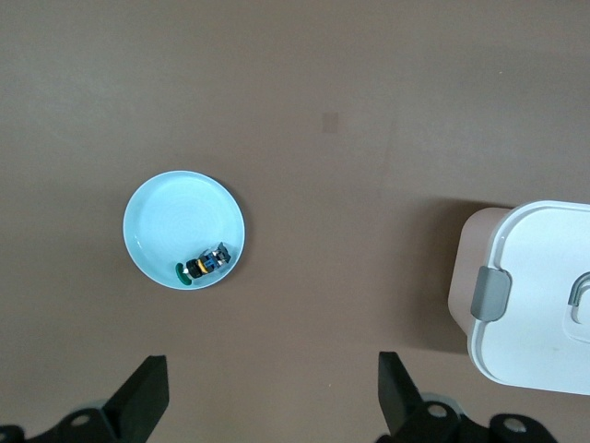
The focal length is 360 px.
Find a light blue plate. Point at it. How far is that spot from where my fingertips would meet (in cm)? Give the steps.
Where the fingertips would meet: at (275, 360), depth: about 16.4 cm
Light blue plate: at (181, 212), depth: about 55.4 cm
Forward = object depth - fingertip depth = 55.4 - 16.4 = 39.0 cm
Right of the fingertips: about -17.1 cm
Down from the fingertips: about -8.2 cm
Total distance = sqrt(forward^2 + right^2 + down^2) = sqrt(39.0^2 + (-17.1)^2 + (-8.2)^2) = 43.4 cm
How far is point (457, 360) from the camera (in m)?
0.603
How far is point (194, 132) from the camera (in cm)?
53.5
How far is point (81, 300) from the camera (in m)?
0.579
